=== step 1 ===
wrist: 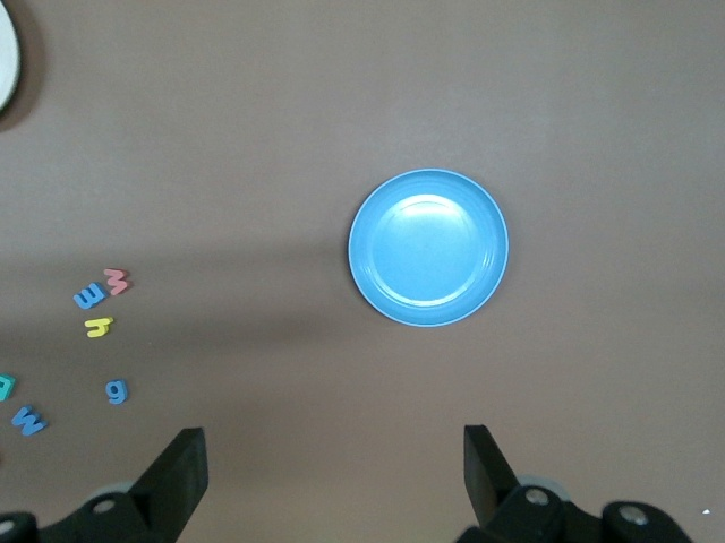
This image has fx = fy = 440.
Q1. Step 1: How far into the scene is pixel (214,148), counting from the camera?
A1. 54.4cm

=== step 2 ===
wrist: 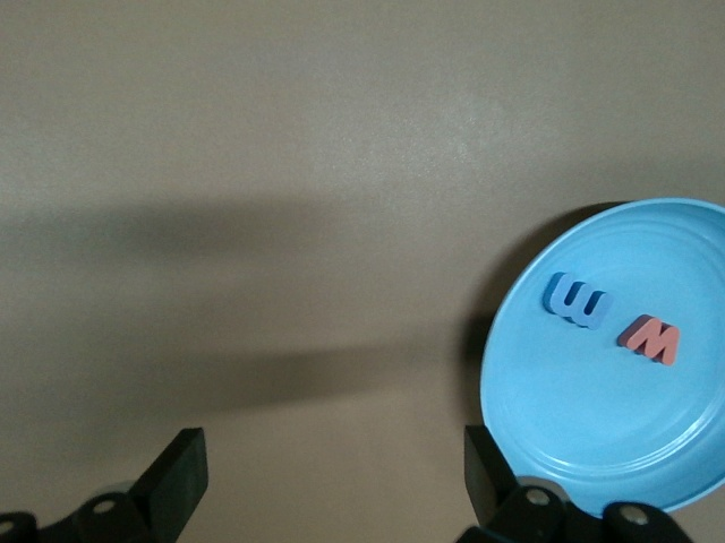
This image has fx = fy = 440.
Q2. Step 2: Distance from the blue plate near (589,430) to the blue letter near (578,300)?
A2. 8.9cm

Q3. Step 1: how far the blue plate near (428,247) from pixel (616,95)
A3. 29.3cm

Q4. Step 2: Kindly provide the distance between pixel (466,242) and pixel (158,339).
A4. 18.0cm

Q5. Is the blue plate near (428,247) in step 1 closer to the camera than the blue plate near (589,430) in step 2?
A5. nope

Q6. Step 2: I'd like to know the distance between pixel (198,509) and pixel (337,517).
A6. 8.4cm

